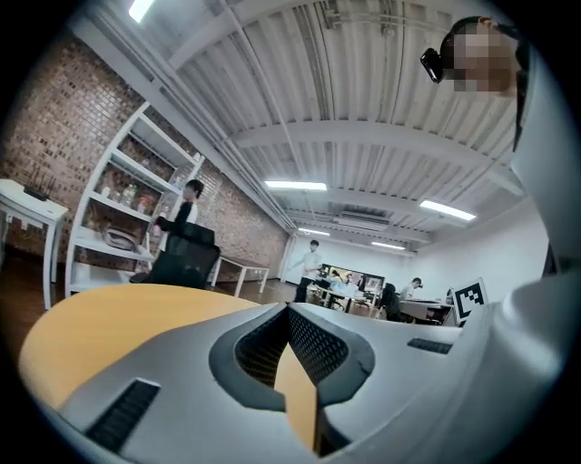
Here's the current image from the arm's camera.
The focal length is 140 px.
Input: From this vantage point, how far off is the point at 287,210? Tell me briefly.
Output: Roughly 583 centimeters from the viewpoint.
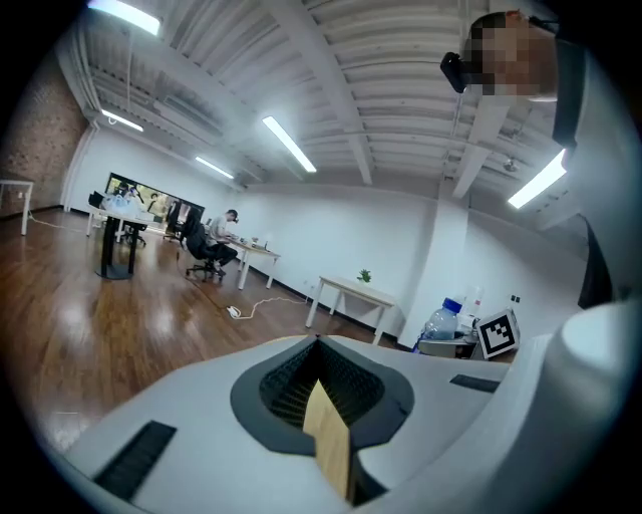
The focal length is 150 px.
Input: From this vantage point, how far off is the point at 222,282? Tell me briefly.
Output: Roughly 259 centimeters from the viewpoint.
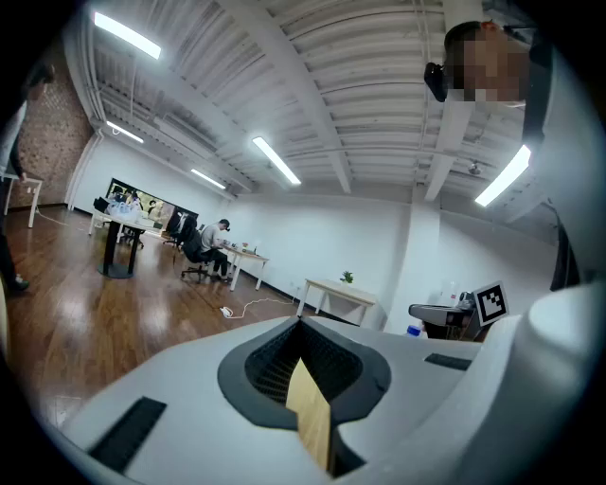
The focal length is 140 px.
Input: From this vantage point, how far off is the point at 201,196? Tell me briefly.
Output: Roughly 520 centimeters from the viewpoint.
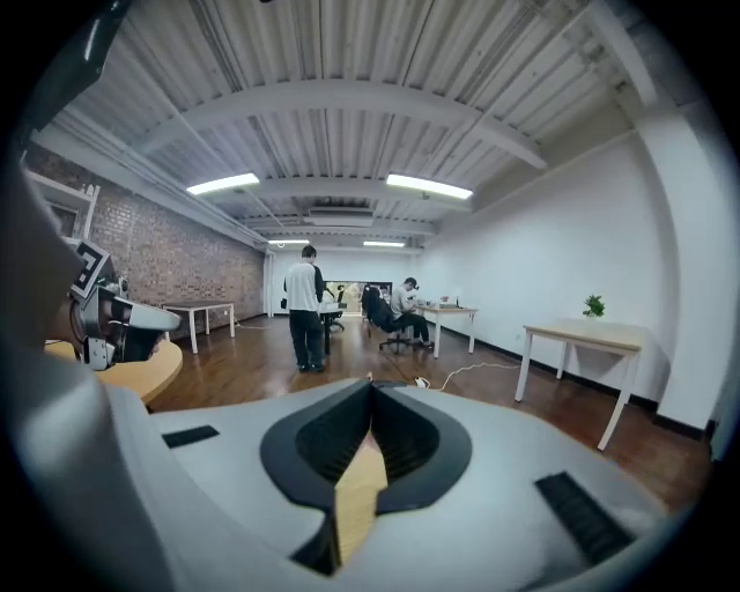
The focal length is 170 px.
Input: From this vantage point, how far off is the point at 280,343? Tell me briefly.
Output: Roughly 332 centimeters from the viewpoint.
